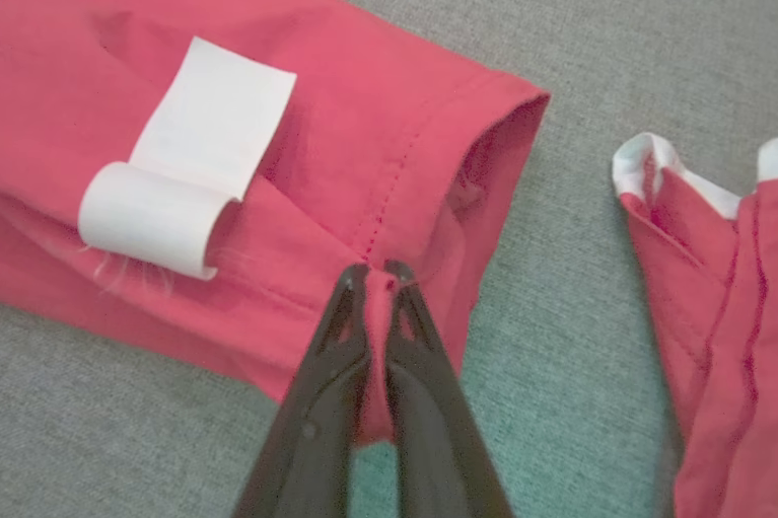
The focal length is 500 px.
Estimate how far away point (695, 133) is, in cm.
16.0
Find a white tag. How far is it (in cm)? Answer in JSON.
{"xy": [154, 202], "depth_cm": 10.0}
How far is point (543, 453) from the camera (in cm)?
12.7
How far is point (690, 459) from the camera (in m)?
0.12
